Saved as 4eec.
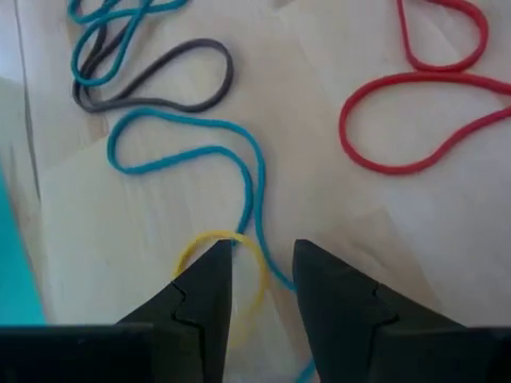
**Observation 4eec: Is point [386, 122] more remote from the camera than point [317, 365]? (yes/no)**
yes

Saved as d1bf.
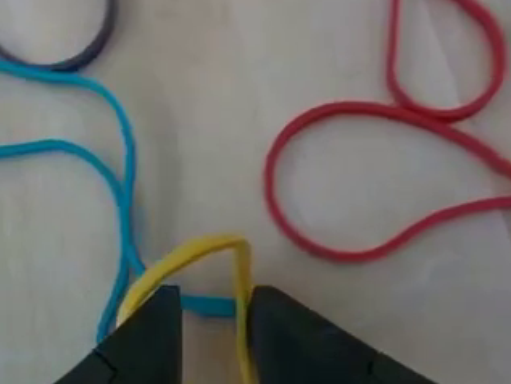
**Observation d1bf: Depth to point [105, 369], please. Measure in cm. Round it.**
Point [105, 369] sits about 7 cm away.

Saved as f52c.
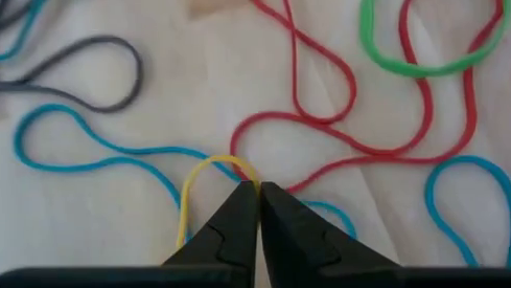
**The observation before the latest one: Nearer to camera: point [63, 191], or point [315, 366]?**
I'd say point [315, 366].

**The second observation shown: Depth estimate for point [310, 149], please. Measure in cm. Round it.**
That's 12 cm.

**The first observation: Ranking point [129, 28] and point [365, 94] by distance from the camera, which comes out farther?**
I think point [129, 28].

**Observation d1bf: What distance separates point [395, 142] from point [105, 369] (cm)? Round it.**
~8 cm

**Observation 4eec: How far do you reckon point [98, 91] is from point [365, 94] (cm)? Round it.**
About 12 cm.

